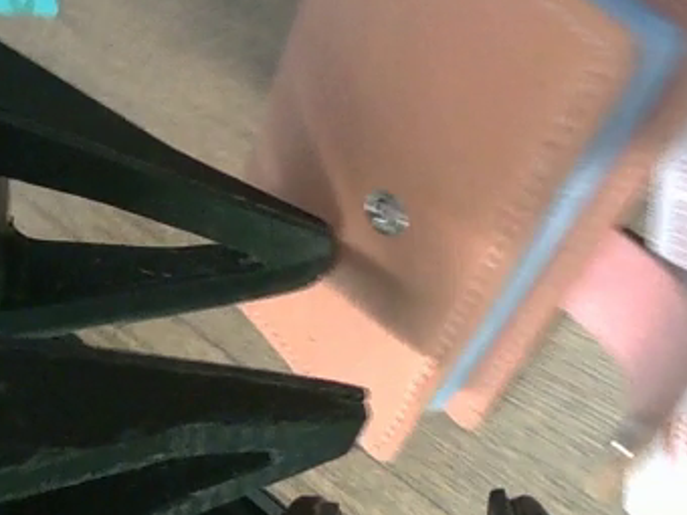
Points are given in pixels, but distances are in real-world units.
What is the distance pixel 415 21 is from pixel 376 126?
0.02m

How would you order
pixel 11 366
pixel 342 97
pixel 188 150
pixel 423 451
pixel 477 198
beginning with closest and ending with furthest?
pixel 11 366 → pixel 477 198 → pixel 342 97 → pixel 423 451 → pixel 188 150

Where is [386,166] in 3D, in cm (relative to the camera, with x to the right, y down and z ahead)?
(0.8, -1.6, 14.2)

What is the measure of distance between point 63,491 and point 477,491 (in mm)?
100

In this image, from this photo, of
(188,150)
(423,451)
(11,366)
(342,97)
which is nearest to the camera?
(11,366)

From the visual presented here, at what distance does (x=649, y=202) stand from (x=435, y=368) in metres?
0.05

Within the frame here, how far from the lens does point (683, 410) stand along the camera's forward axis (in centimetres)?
14.4

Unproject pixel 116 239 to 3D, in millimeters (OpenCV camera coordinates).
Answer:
(-76, -6, 270)

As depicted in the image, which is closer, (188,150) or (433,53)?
(433,53)

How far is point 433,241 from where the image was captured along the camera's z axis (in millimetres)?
136

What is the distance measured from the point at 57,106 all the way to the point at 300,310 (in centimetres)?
6.9

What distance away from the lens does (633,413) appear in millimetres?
153

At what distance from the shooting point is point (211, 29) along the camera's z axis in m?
0.20

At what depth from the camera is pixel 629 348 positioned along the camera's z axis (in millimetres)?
145

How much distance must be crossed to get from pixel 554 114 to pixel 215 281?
75 millimetres

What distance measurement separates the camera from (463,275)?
0.13 m

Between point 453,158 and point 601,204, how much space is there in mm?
28

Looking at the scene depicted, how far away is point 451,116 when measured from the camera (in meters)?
0.13

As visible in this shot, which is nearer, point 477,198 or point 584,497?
point 477,198

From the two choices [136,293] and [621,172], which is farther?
[136,293]

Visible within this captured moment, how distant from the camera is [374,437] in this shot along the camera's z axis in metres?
0.17

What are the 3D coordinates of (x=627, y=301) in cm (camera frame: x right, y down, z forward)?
(5.2, 0.8, 14.2)

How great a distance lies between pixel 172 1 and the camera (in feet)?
0.70
